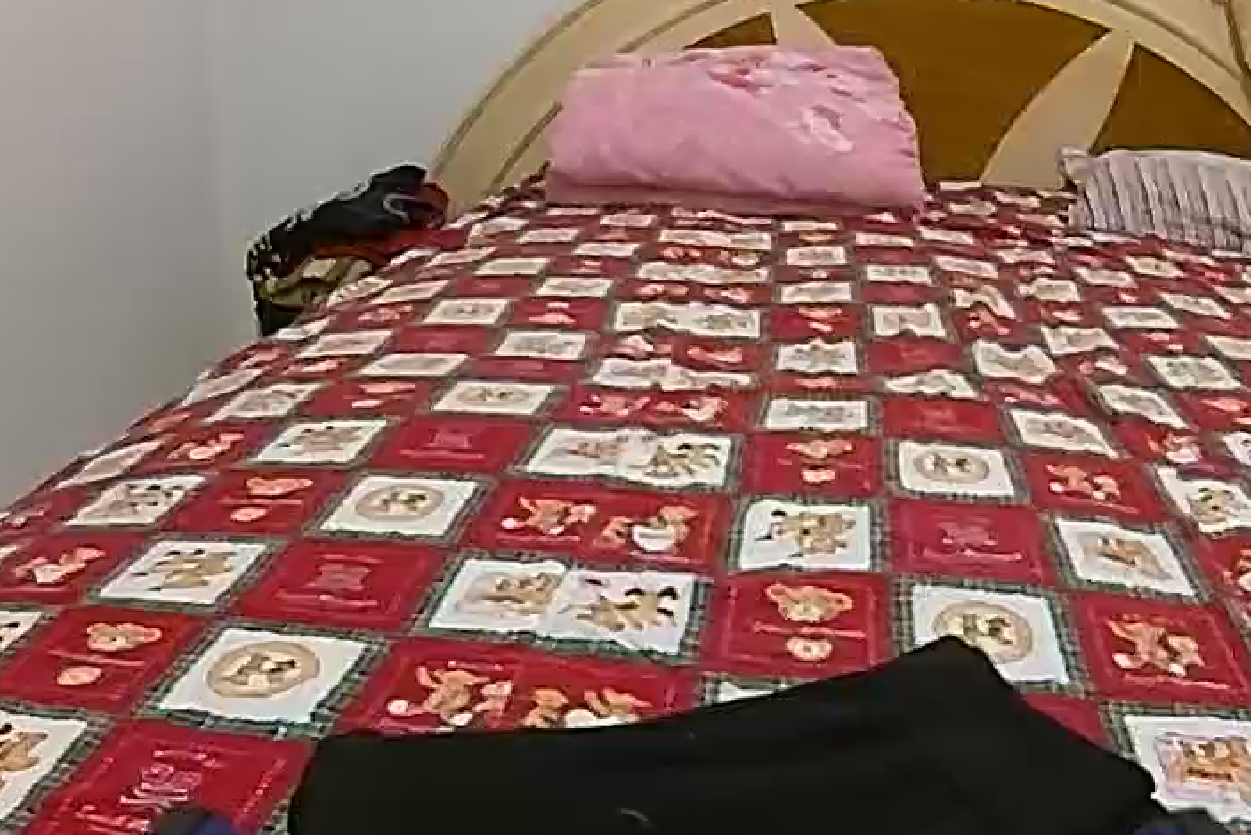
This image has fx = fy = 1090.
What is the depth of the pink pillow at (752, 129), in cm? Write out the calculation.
True span ≈ 55.8 cm
Endpoints: (550, 129), (915, 129)
Span in the image = 915 − 550 = 365 px
Depth = focal length × true span ÷ span in the image = 1090 × 55.8 ÷ 365 = 166.6 cm
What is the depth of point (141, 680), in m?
0.467
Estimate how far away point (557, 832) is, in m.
0.343
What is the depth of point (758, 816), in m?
0.354
